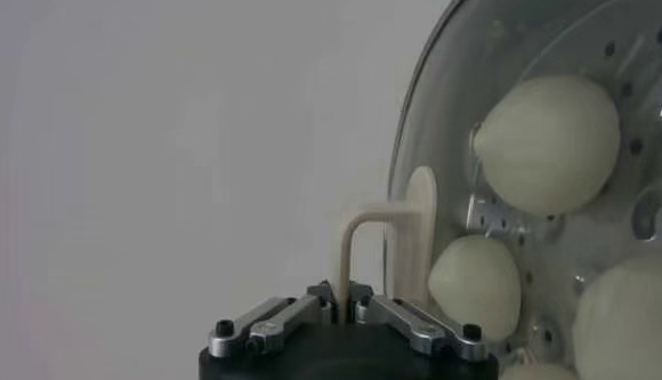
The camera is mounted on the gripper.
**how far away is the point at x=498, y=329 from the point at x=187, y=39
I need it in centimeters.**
47 centimeters

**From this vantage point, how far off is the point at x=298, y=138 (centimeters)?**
50 centimeters

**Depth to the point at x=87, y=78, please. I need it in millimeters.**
464 millimeters

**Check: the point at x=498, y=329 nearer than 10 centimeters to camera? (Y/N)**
N

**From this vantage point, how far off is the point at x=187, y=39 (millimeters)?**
474 millimeters

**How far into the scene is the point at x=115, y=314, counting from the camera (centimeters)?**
50 centimeters

